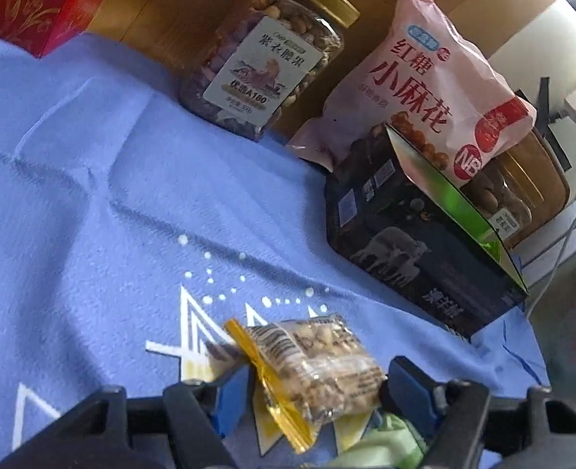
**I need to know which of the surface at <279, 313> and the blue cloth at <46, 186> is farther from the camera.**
surface at <279, 313>

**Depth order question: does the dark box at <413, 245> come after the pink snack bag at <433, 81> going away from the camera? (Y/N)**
N

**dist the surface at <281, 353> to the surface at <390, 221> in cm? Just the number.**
15.5

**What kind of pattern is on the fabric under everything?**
It has white dots and pale, pointed line shapes on a blue background.

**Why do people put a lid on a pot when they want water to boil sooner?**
A lid traps heat and steam, so the water warms up faster.

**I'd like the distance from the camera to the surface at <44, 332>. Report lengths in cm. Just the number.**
10.4

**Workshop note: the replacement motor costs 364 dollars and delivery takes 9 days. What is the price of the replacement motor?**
The replacement motor costs 364 dollars.

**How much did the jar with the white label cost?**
Can't tell from the photo.

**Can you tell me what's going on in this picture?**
A gripper's dark fingers are around a small brown and yellow packet on a patterned blue cloth, with a black box, a pinkish bag and jars behind it.

